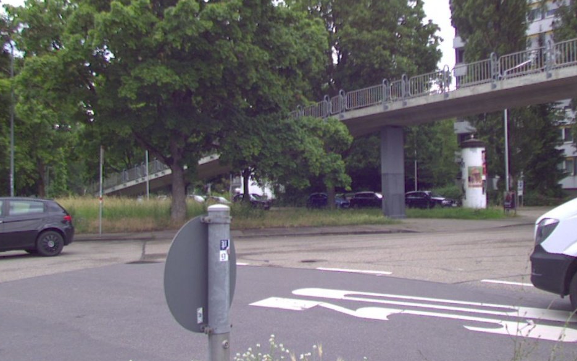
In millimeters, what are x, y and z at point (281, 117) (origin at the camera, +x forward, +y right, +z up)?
(24964, -306, 2479)

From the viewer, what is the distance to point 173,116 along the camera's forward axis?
2244 cm

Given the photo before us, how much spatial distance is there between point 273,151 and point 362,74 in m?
18.8

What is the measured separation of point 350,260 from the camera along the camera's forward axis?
12785 millimetres

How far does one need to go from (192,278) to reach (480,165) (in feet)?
93.6

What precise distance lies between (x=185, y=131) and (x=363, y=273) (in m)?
12.8

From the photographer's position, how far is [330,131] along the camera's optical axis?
2680 centimetres

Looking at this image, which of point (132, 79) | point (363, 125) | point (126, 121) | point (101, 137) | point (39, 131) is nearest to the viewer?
point (132, 79)

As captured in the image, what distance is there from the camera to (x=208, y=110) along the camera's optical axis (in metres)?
30.4

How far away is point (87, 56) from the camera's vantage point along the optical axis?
19.2 metres

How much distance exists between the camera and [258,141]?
23.8 meters

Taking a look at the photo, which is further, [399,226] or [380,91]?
[380,91]

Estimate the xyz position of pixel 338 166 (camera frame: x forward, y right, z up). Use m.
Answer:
(25.83, 2.10, 0.55)

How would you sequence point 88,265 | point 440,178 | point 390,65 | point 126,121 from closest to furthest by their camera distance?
1. point 88,265
2. point 126,121
3. point 390,65
4. point 440,178

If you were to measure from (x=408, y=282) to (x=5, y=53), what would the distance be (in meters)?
17.3

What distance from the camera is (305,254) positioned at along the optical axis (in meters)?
14.4

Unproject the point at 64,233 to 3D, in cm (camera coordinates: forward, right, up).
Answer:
(1474, -537, -124)

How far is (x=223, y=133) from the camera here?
27.9 meters

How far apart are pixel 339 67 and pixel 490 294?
31.2 metres

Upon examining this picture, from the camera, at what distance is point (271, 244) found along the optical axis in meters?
18.1

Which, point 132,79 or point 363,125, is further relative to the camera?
point 363,125

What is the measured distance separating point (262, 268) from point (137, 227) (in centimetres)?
1391

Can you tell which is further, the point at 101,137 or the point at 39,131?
the point at 39,131
